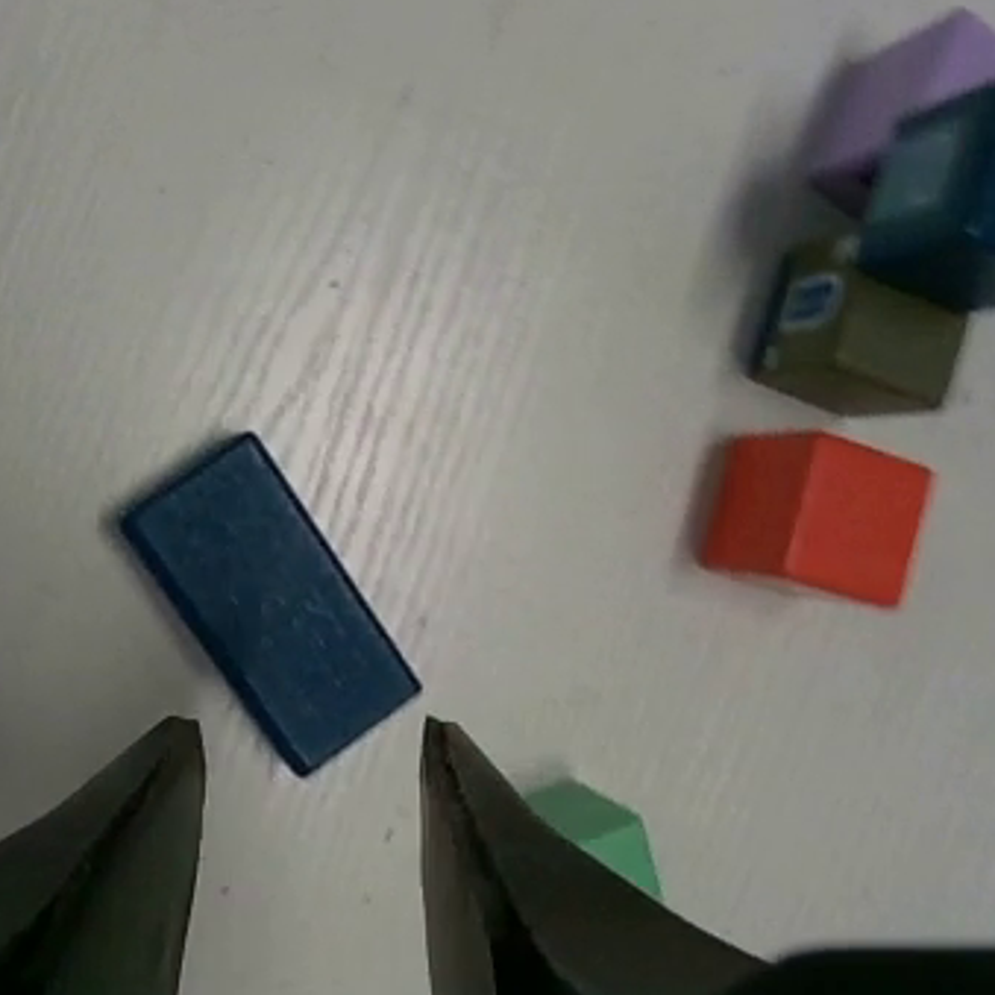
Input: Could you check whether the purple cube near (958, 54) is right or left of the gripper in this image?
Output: right
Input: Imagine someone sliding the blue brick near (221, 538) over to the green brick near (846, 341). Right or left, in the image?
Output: right
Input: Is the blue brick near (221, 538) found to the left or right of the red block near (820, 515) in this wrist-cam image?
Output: left
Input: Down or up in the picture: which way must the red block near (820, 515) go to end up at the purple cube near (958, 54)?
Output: up
